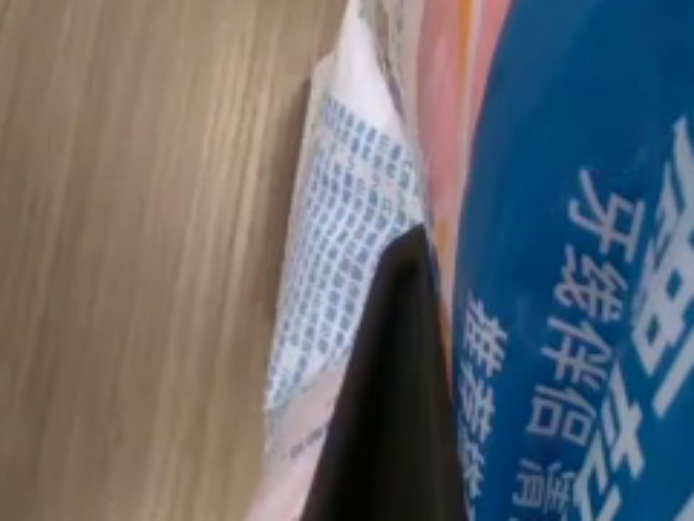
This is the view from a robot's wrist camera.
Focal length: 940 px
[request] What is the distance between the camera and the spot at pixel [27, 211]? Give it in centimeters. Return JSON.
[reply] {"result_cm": 28.0}
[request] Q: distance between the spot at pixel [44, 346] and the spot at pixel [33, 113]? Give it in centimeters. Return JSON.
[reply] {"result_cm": 7.0}
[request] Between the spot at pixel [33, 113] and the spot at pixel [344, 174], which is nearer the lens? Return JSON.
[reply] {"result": "spot at pixel [344, 174]"}
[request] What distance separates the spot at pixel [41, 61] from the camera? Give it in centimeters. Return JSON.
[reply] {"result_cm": 29.2}
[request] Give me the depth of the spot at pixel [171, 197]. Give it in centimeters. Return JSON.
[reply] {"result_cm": 29.8}
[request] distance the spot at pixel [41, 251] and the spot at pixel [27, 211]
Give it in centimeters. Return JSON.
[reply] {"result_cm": 1.3}
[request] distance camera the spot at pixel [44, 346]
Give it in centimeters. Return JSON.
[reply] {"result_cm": 27.3}
